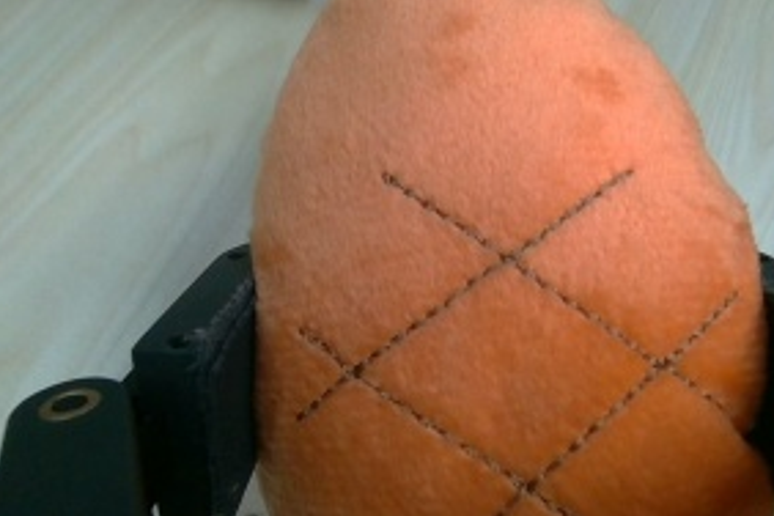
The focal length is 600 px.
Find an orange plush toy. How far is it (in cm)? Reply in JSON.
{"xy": [506, 259], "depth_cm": 6.3}
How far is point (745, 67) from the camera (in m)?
0.229
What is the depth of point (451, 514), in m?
0.063
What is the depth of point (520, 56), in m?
0.066
